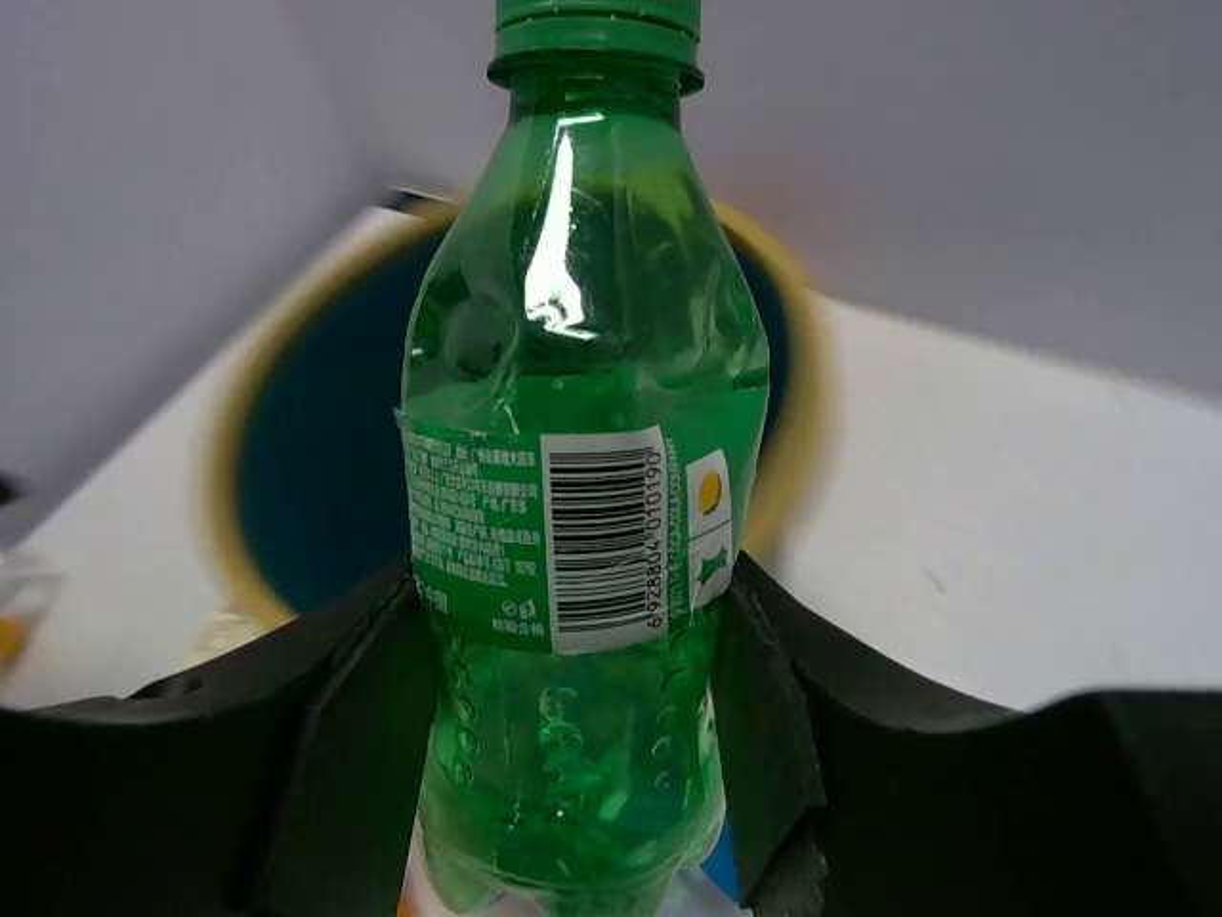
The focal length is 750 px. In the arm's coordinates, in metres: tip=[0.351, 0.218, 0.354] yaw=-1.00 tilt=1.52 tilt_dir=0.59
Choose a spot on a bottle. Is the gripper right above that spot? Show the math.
Bottle: pixel (587, 358)
Going straight down, the gripper lands at: (579, 553)
Offset right in the picture ~ 0.016 m
Offset up in the picture ~ -0.008 m, ignoring height (the point only appears above the landing spot because of the viewpoint)
Picture right, in the arm's axes = (cos(yaw), sin(yaw)) = (cos(-1.00), sin(-1.00)) = (0.540, -0.841)
Picture up, in the arm's axes = (-sin(yaw), cos(yaw)) = (0.841, 0.540)
Move = offset right * picture right + offset up * picture up = 0.016 * (0.540, -0.841) + (-0.008) * (0.841, 0.540) = (0.002, -0.018) m
Target = tip + move = (0.351, 0.218) + (0.002, -0.018) = (0.353, 0.200) m
Length of the move = sqrt(0.002**2 + (-0.018)**2) = 0.018 m
Lined up (within 0.02 m)? 0.018 < 0.02, so yes
